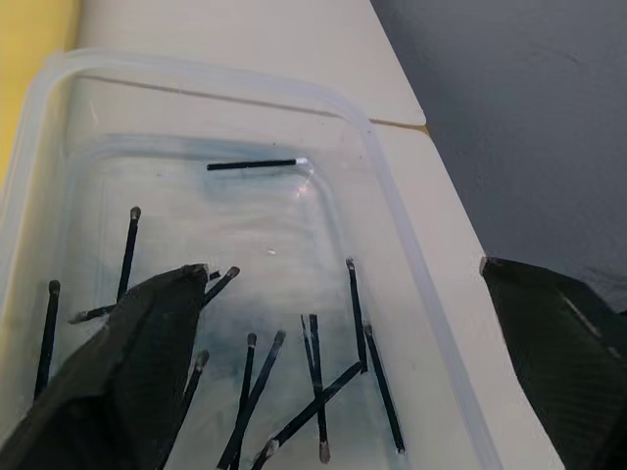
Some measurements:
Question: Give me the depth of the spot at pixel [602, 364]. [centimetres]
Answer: 6.1

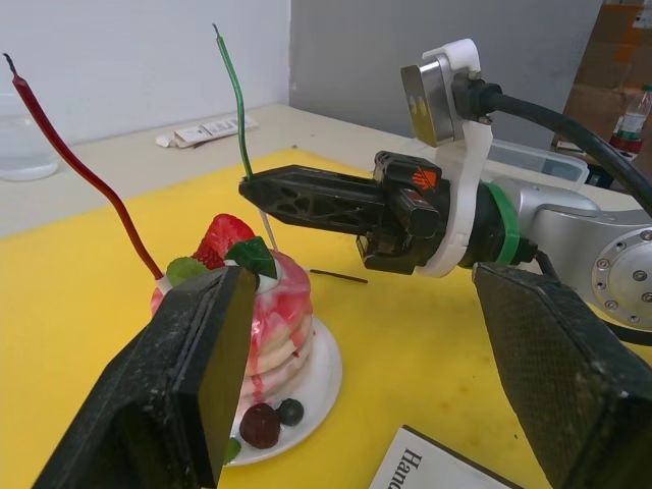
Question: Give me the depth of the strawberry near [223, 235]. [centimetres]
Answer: 21.7

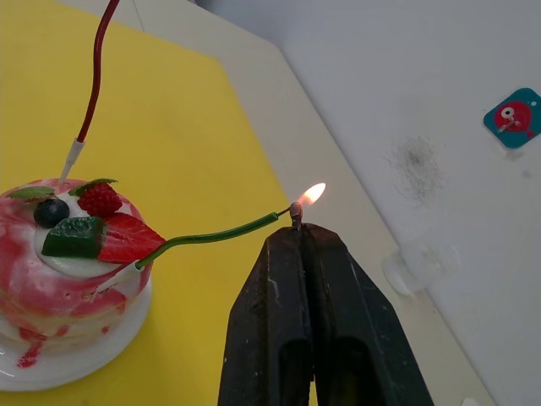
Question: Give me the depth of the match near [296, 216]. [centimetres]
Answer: 9.8

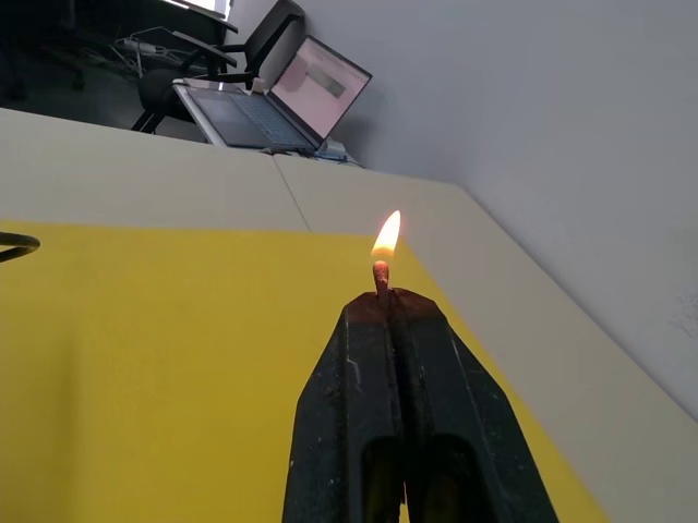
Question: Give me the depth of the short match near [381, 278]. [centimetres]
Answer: 10.1

